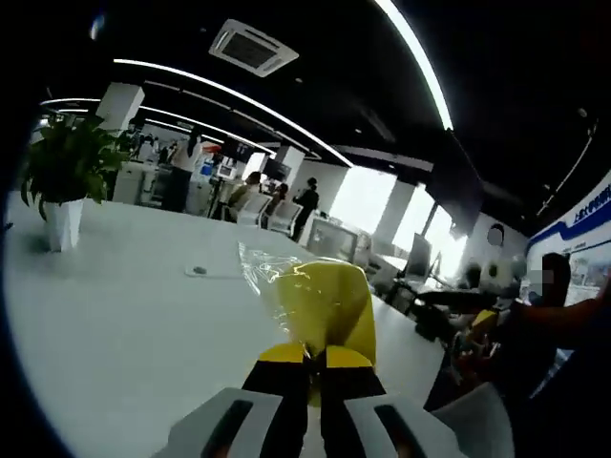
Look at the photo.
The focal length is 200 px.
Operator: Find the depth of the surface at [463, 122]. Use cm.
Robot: approx. 157.7 centimeters
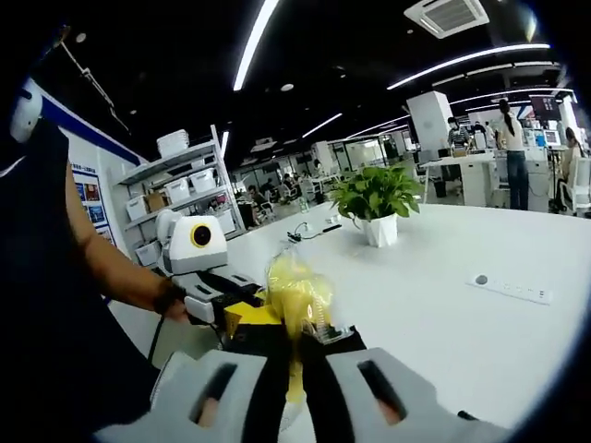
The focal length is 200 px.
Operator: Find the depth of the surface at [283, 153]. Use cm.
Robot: approx. 571.7 centimeters
